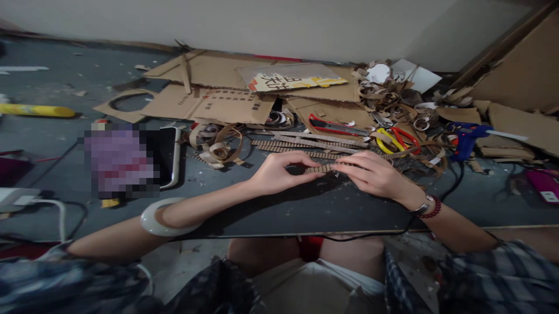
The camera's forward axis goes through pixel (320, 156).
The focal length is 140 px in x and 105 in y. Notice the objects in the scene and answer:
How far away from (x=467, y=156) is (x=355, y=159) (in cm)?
30.5

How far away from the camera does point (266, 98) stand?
32.7cm

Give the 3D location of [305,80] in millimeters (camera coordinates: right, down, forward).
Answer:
(-38, -259, 355)

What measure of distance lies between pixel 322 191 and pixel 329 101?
0.29 m

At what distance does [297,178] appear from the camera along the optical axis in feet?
0.67

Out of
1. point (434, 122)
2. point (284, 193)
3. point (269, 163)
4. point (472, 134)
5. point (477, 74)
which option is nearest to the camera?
point (269, 163)

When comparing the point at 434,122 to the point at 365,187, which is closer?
the point at 365,187

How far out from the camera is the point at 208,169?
10.24 inches

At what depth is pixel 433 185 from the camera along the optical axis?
0.30 meters

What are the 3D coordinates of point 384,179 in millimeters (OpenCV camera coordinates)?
(82, 40, 179)

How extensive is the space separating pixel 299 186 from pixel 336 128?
0.18 metres

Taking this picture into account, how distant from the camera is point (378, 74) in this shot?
38.4 cm

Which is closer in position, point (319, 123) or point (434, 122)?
point (319, 123)

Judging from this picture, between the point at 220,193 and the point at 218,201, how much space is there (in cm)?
1.5

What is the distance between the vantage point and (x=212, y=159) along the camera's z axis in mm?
241

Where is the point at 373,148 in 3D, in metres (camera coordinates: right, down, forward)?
(0.124, -0.026, 0.327)

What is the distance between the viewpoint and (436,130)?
1.226 ft

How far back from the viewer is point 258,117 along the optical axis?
0.960 feet

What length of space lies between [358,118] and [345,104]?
6.2 centimetres

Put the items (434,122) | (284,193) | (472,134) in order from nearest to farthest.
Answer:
(284,193) < (472,134) < (434,122)

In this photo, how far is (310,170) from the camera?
0.23 meters

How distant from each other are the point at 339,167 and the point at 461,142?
1.027 ft

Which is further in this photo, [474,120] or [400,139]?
[474,120]
